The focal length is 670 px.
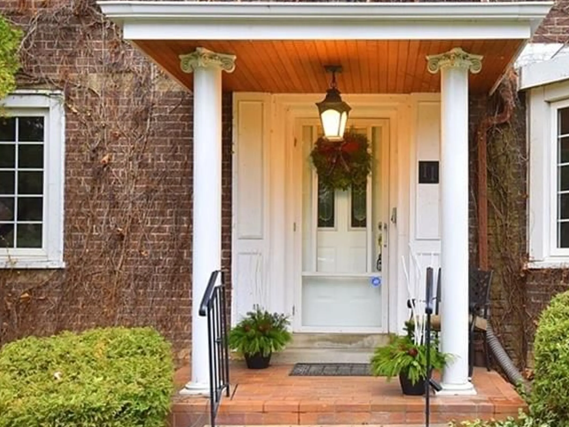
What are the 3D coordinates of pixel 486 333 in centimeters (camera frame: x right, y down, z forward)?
(188, 112, 601)

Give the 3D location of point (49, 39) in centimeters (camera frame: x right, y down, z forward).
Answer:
(-232, -173, 722)

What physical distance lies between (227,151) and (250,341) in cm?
193

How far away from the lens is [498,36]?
4.68m

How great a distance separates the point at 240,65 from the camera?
19.3 ft

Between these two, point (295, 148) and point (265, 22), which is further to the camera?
point (295, 148)

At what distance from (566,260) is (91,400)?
4285mm

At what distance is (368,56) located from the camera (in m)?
5.47

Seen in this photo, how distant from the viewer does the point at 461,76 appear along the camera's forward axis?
506 cm

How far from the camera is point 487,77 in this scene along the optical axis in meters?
5.97

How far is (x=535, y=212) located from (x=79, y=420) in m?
4.43

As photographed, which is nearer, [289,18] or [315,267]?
[289,18]

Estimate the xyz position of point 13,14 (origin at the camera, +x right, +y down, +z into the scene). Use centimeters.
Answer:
(-267, -197, 727)

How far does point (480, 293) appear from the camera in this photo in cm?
583

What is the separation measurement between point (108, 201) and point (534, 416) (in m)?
4.60

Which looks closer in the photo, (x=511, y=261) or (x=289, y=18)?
(x=289, y=18)

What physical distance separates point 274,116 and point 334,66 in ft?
4.14

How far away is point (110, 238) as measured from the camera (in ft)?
22.8

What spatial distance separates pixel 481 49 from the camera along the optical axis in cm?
506

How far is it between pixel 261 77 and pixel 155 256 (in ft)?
6.81

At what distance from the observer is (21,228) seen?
23.6ft
